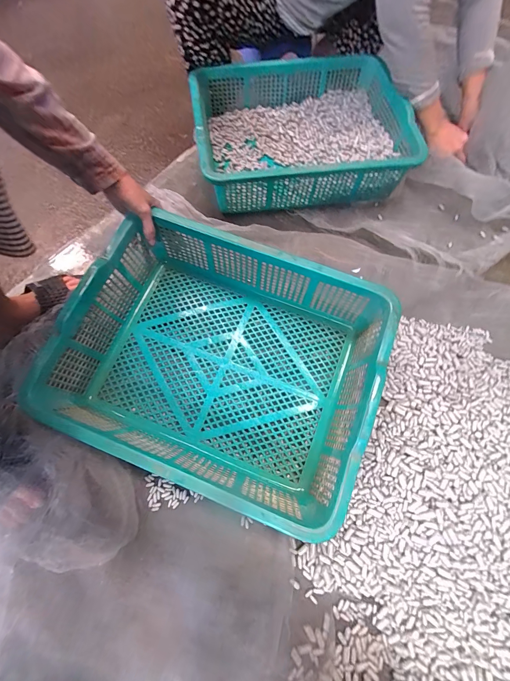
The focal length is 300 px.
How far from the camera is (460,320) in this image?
0.61 metres

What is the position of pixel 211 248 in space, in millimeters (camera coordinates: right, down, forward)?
(-77, -165, 536)

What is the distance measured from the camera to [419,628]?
419mm

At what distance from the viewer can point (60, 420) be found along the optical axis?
16.35 inches

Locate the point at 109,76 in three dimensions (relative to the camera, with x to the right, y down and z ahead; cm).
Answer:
(-56.1, -101.3, 115.2)

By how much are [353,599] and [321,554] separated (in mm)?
72

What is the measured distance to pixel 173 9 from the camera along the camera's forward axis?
0.60m

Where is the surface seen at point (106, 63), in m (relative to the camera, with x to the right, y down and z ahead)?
(-0.594, -1.108, 1.198)

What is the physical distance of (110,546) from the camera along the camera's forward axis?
0.44 m

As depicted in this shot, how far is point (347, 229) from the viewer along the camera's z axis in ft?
2.25

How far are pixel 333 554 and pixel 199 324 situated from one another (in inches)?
17.31

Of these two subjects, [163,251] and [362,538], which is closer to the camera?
[362,538]

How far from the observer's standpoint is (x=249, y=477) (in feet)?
1.62

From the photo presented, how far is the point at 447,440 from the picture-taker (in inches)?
19.55

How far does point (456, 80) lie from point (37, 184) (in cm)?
121.2

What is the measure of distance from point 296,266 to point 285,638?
51.4 cm

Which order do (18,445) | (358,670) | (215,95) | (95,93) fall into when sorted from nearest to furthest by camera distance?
(358,670), (18,445), (215,95), (95,93)

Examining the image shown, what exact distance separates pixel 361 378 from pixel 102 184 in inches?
19.56

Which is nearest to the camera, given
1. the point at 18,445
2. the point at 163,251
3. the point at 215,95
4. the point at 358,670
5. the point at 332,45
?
the point at 358,670

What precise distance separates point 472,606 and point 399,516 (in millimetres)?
140

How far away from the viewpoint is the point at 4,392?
1.564 feet

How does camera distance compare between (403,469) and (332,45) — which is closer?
(403,469)

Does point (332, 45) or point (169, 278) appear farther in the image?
point (332, 45)
